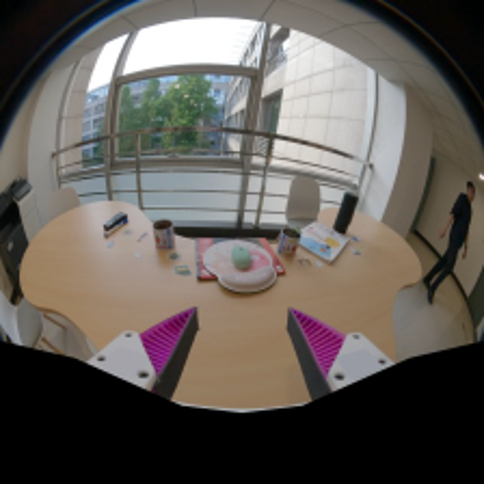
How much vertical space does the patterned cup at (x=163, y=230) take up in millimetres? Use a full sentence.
As it sits, the patterned cup at (x=163, y=230) is 83 millimetres tall.
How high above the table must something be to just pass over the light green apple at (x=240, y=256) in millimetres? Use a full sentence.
The top of the light green apple at (x=240, y=256) is 35 millimetres above the table.
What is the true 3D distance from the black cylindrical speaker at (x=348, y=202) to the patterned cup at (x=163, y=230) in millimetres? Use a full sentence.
In the real scene, the black cylindrical speaker at (x=348, y=202) and the patterned cup at (x=163, y=230) are separated by 837 millimetres, point to point.
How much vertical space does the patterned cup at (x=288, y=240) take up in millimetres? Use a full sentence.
As it sits, the patterned cup at (x=288, y=240) is 83 millimetres tall.
